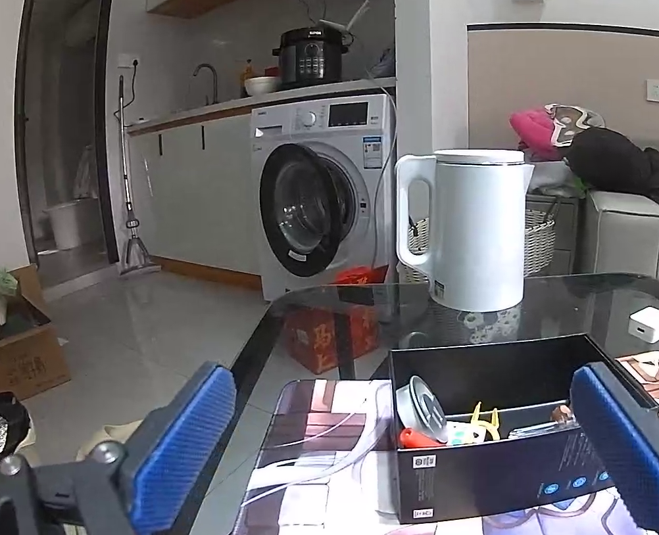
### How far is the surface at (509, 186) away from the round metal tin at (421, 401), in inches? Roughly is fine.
13 in

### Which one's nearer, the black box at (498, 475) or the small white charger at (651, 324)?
the black box

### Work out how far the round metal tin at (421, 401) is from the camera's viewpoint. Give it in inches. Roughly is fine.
11 in

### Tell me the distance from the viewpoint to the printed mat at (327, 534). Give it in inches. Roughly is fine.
9 in

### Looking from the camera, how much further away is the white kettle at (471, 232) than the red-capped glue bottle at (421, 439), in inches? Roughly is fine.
12 in

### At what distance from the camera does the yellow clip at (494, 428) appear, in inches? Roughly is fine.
11 in

